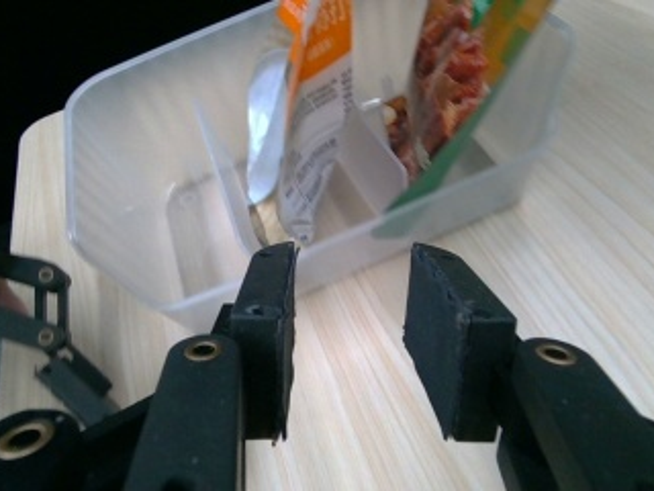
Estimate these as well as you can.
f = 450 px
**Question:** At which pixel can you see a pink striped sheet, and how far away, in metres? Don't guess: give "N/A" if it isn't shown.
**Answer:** N/A

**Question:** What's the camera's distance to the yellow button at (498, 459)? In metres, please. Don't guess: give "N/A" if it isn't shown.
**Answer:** N/A

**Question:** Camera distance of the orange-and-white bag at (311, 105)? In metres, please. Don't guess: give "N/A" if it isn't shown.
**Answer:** 0.214 m or so.

